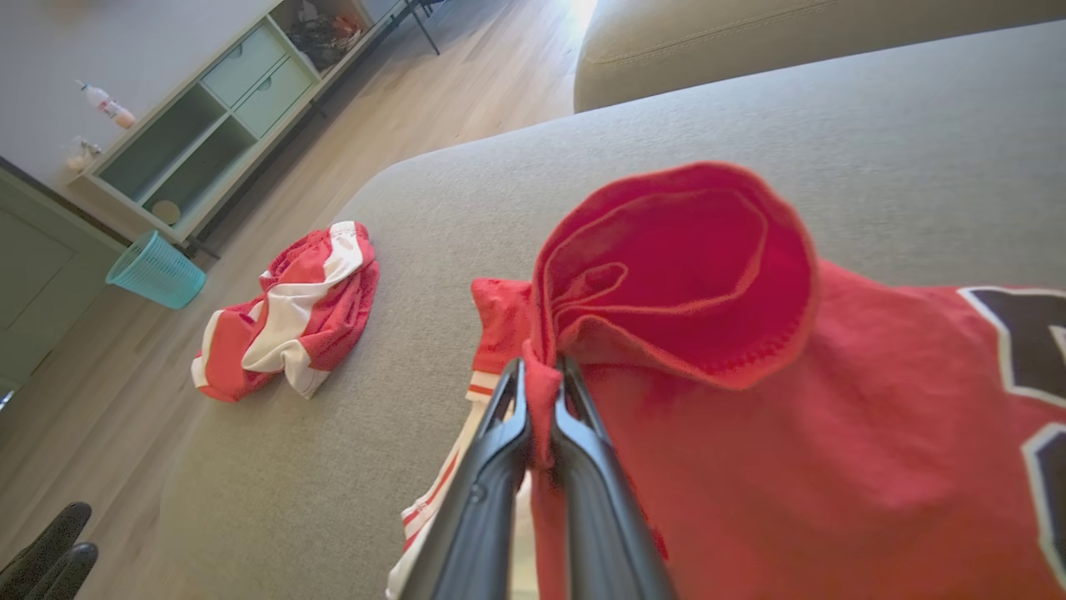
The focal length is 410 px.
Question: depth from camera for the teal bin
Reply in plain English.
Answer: 1.48m from the camera.

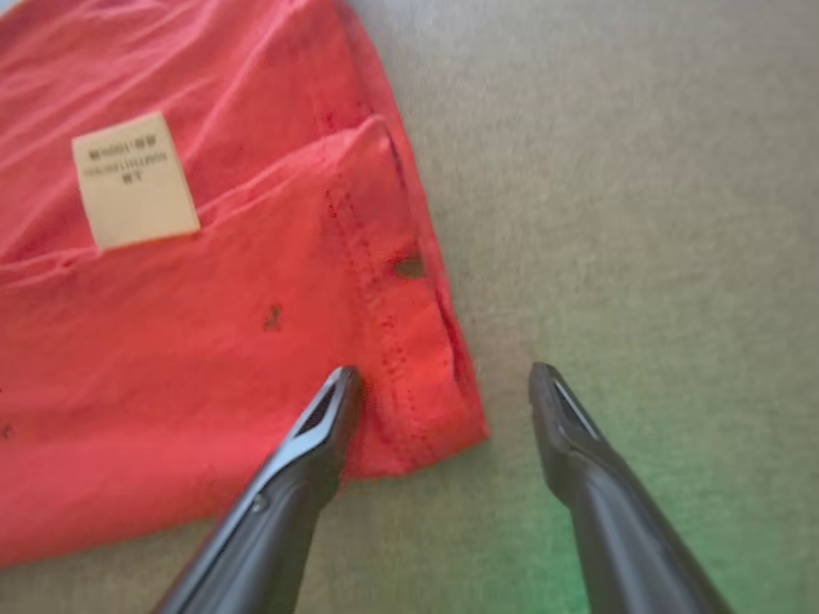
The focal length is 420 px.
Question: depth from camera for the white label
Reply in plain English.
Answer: 0.11m from the camera.

